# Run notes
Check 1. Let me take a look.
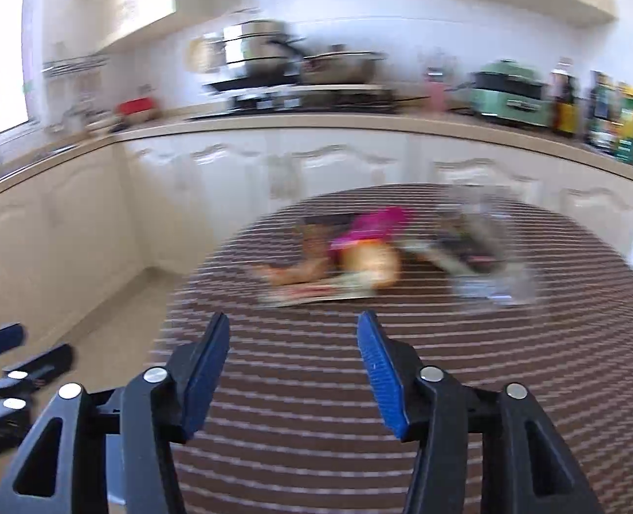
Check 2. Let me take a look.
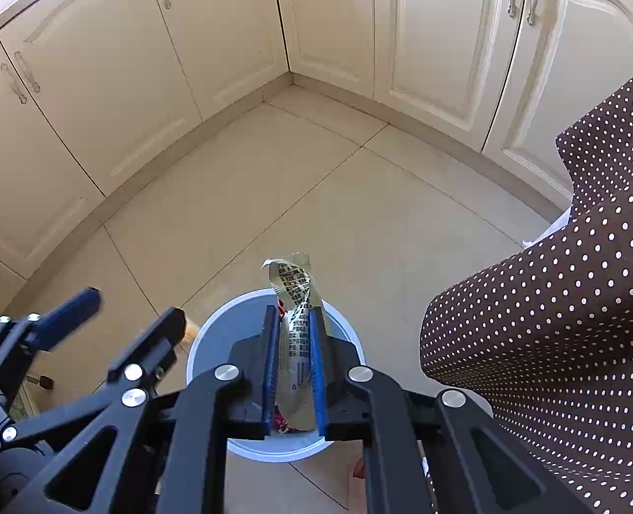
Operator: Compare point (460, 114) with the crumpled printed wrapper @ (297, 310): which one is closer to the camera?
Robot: the crumpled printed wrapper @ (297, 310)
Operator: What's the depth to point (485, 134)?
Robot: 706 mm
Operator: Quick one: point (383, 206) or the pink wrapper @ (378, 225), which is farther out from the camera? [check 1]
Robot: point (383, 206)
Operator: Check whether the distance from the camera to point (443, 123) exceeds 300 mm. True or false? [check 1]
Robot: true
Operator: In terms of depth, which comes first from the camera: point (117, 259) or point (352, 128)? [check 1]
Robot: point (352, 128)
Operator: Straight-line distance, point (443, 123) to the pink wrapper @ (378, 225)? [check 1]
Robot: 548 mm
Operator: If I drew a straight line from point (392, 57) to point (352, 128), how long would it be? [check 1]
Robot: 612 mm
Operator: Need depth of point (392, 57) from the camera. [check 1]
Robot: 1030 mm
